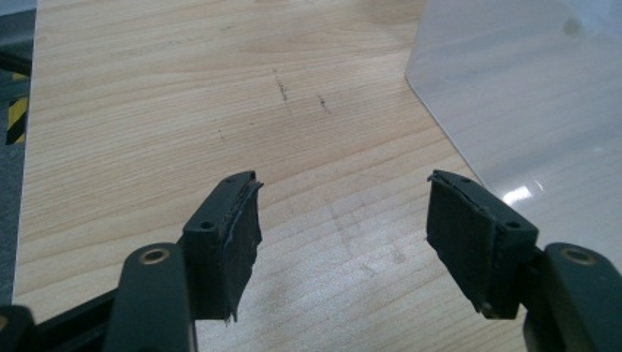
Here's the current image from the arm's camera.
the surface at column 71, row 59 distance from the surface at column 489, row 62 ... 0.258m.
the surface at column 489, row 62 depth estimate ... 0.143m.
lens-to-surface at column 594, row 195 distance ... 0.161m.
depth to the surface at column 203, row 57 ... 0.217m.
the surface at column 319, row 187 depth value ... 0.166m.
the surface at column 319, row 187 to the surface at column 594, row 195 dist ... 0.141m.
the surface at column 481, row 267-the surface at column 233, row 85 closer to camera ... The surface at column 481, row 267.
